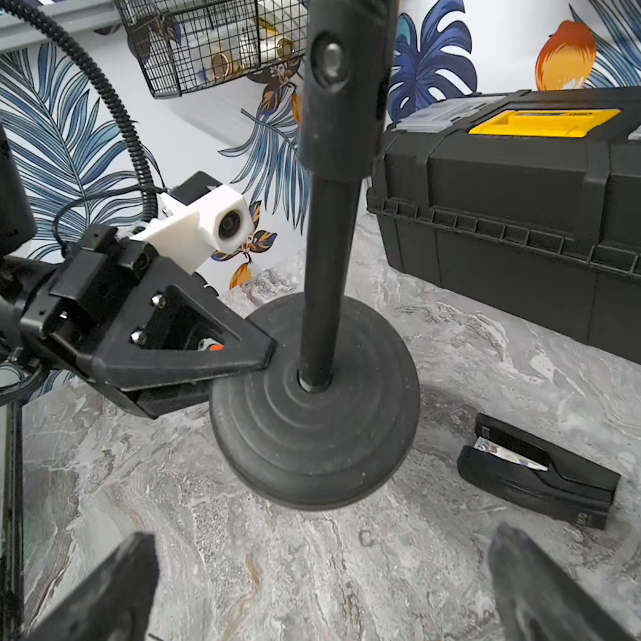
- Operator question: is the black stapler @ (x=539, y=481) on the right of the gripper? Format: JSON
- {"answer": true}
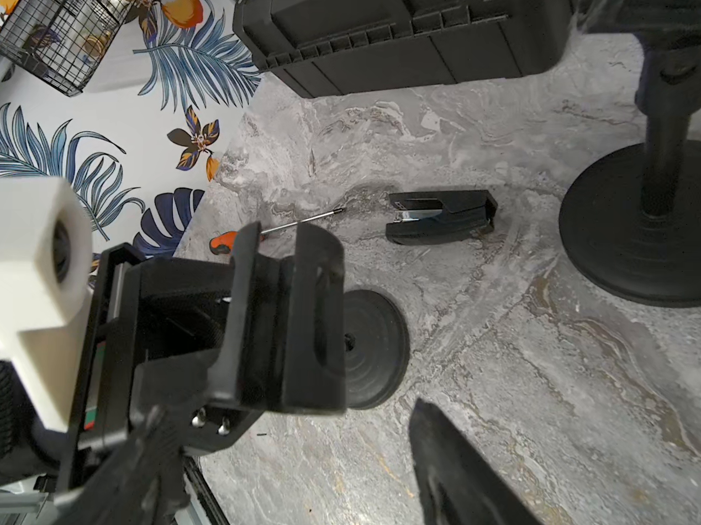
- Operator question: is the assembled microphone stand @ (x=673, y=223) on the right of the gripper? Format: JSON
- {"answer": true}
